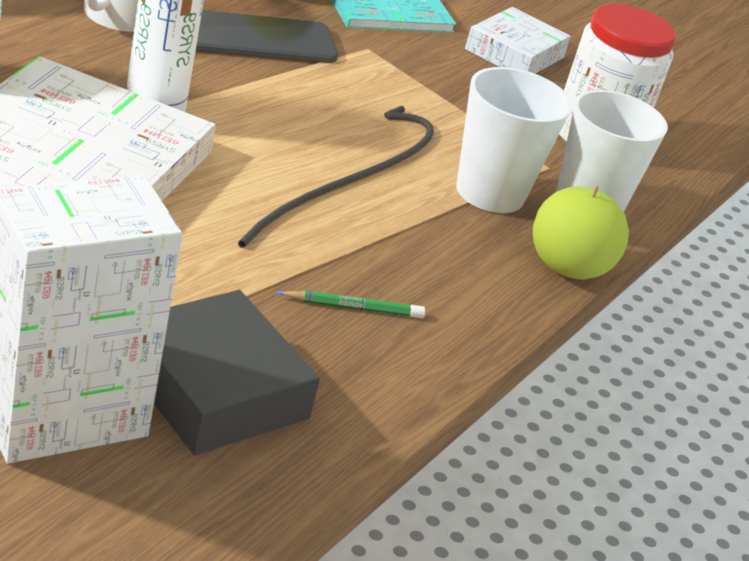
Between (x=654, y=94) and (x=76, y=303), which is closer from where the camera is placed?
(x=76, y=303)

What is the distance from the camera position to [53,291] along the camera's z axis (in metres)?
0.853

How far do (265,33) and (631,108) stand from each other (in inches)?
14.86

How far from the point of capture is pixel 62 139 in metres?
1.174

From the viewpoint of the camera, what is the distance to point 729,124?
152.1cm

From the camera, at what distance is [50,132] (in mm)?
1178

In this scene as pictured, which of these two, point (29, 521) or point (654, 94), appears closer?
point (29, 521)

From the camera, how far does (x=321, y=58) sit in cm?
142.7

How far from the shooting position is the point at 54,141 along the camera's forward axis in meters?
1.169

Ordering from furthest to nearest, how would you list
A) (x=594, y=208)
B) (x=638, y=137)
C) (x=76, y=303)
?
(x=638, y=137) > (x=594, y=208) > (x=76, y=303)

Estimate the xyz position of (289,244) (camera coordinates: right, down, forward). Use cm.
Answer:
(-6.8, -2.9, 117.5)

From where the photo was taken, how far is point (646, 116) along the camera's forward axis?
1.269 meters

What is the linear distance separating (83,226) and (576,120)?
0.517 meters

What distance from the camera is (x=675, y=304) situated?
2.380 metres

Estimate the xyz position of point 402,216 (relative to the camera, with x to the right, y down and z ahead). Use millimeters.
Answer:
(24, -54, 1244)

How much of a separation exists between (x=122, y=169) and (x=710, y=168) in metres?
0.594

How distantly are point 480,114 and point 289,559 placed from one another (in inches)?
18.45
